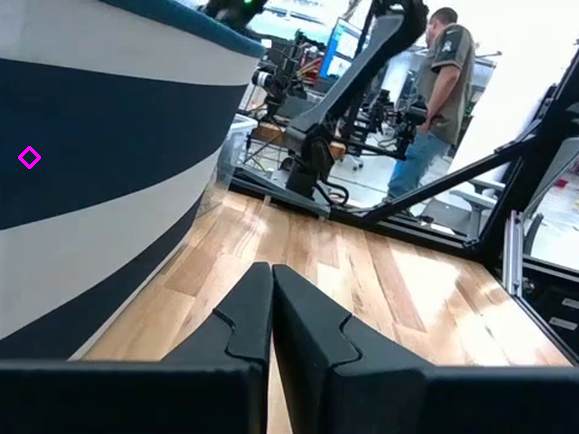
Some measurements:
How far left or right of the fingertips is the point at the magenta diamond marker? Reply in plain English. For the point at the magenta diamond marker: 9.2 cm to the left.
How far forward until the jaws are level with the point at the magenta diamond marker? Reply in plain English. 5.6 cm along the approach axis.
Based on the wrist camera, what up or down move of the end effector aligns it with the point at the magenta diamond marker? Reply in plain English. Move 2.6 cm up.
